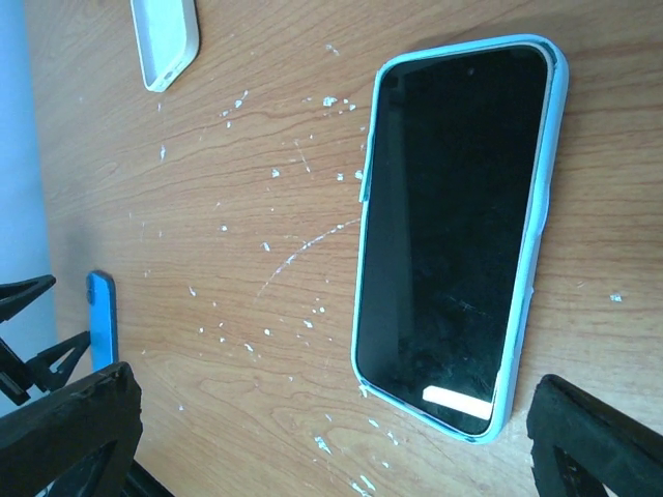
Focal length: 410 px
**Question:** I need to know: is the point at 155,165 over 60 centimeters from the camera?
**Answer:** No.

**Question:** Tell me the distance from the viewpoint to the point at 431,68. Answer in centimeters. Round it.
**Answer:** About 16 centimeters.

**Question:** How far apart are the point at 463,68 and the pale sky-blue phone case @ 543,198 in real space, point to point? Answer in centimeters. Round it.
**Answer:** About 6 centimeters apart.

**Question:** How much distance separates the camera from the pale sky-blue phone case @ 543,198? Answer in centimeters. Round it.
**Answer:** Roughly 13 centimeters from the viewpoint.

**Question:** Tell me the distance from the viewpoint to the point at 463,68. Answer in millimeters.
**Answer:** Close to 146 millimeters.

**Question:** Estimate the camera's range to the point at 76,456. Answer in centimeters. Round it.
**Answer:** Maybe 7 centimeters.

